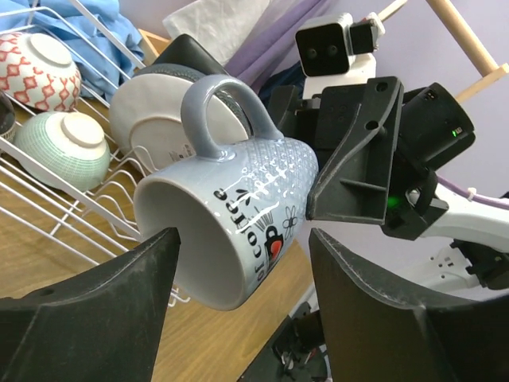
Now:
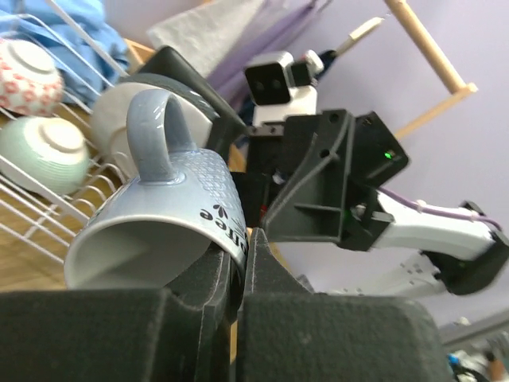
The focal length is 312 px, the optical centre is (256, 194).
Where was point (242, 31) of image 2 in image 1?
[260, 16]
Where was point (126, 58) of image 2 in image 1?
[141, 49]
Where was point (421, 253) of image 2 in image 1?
[452, 245]
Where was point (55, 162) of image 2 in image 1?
[76, 158]
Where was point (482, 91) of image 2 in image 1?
out of view
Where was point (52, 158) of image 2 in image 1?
[74, 154]
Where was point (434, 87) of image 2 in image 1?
[462, 70]
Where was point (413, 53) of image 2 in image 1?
[440, 34]
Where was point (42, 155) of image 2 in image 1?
[63, 151]
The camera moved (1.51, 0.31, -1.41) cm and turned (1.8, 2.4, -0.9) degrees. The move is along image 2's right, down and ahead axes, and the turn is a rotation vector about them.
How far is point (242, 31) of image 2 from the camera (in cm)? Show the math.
Match in image 1: (260, 16)
Lens distortion: small
With the camera's turn undone = (260, 16) rotated by (-1.8, -2.4, 0.9) degrees = (250, 29)
Shift in x = 250 - 242 = 8 px, too small to triangulate
Depth by eye ≈ 57.3 cm
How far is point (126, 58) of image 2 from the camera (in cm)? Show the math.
Match in image 1: (141, 49)
Lens distortion: small
With the camera's turn undone = (141, 49) rotated by (-1.8, -2.4, 0.9) degrees = (130, 57)
Shift in x = 130 - 126 = 4 px, too small to triangulate
Depth by eye ≈ 70.7 cm
